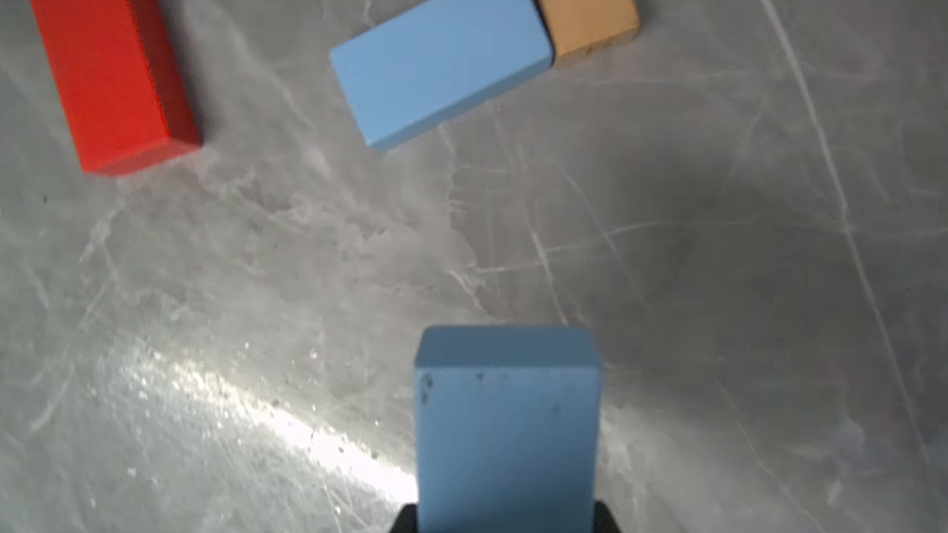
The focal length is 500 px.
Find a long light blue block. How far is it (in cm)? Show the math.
Location: (504, 381)
Endpoints: (418, 509), (593, 509)
Size in pixels = 593 - 418 = 175 px
True size ≈ 2.8 cm
Distance = focal length × true size / size in pixels = 500 × 2.8 / 175 = 8.0 cm
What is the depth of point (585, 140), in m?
0.16
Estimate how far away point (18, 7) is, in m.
0.17
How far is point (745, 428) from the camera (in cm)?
15.8
